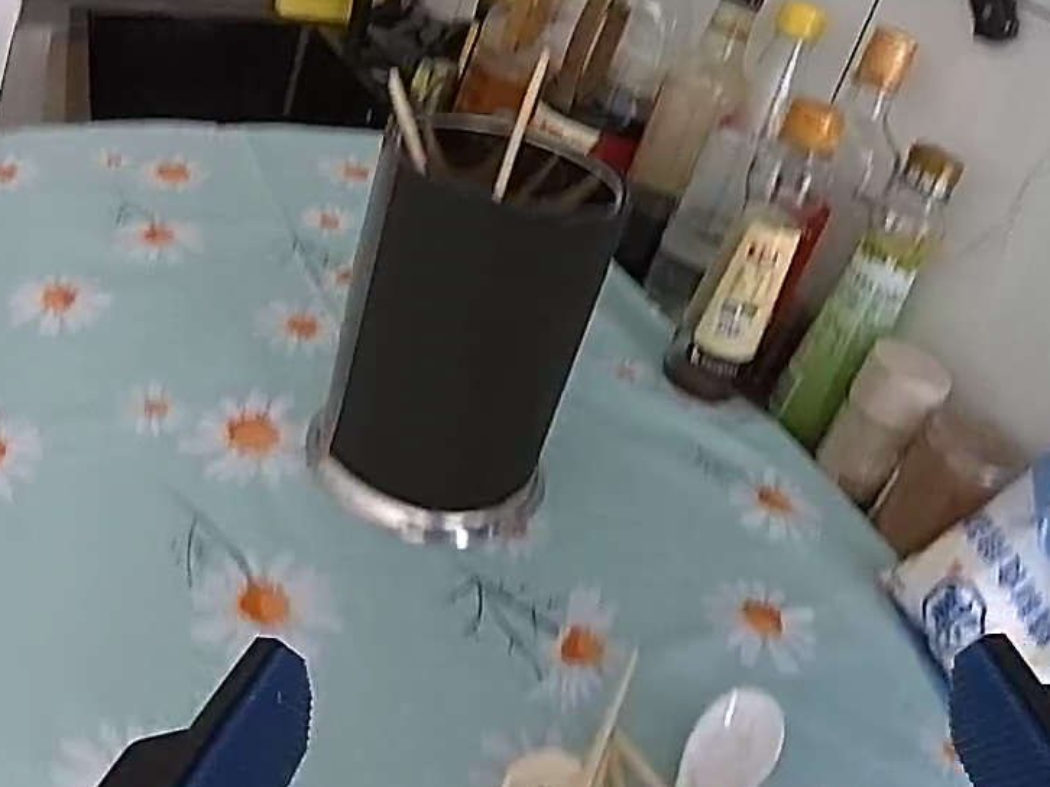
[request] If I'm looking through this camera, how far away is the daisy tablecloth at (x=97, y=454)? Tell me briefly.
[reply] The daisy tablecloth at (x=97, y=454) sits 0.353 metres from the camera.
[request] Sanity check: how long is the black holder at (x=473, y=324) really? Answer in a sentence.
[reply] The estimate for the length of the black holder at (x=473, y=324) is 0.193 metres.
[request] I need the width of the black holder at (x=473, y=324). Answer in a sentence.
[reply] The physical width of the black holder at (x=473, y=324) comes out to 0.100 metres.
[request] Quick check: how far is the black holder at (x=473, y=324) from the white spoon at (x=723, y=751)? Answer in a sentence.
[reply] The actual distance between the black holder at (x=473, y=324) and the white spoon at (x=723, y=751) is close to 0.194 metres.
